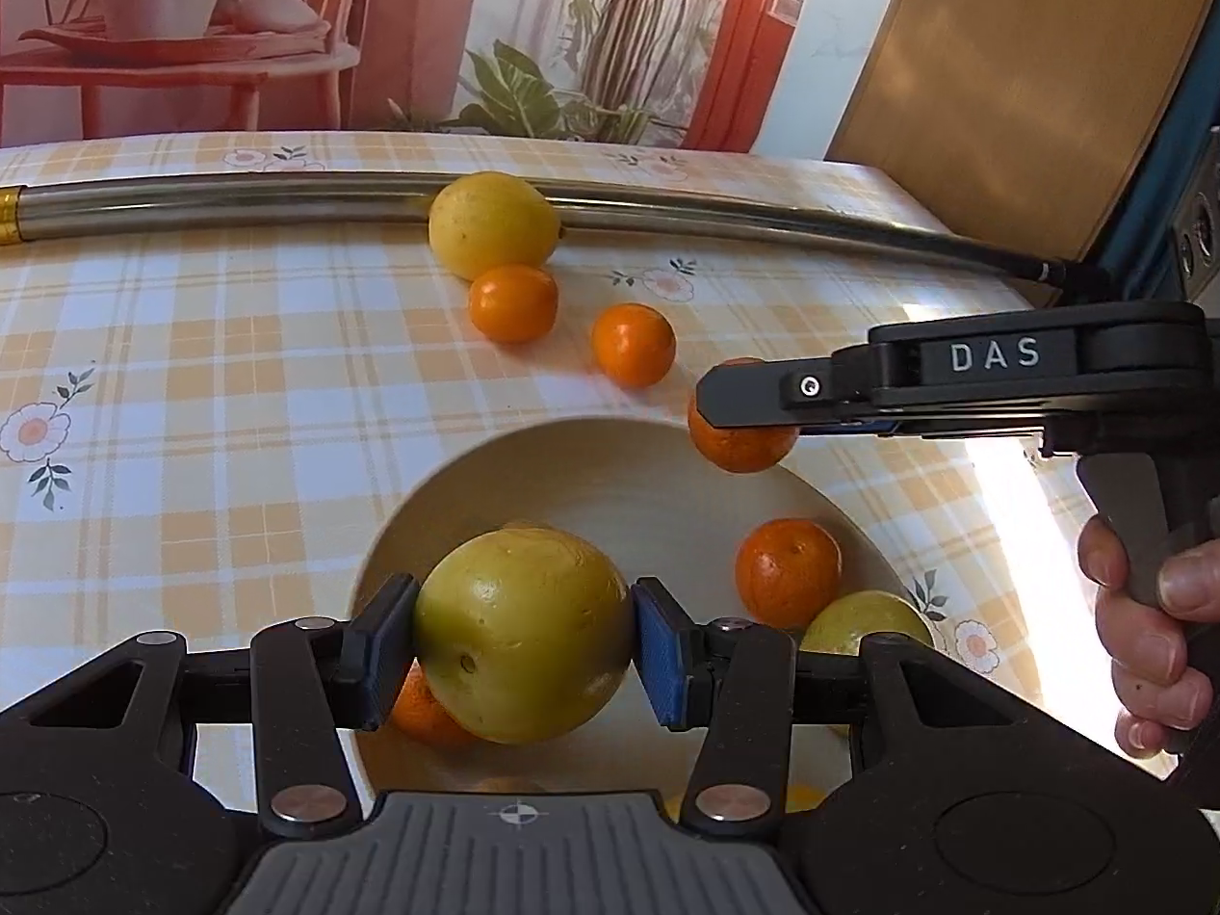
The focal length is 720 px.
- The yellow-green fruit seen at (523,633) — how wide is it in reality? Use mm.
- 40 mm
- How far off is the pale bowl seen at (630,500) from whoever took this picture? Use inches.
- 10.3 in
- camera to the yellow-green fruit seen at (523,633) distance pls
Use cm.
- 11.8 cm
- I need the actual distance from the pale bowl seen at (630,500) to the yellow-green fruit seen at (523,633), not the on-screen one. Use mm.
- 148 mm
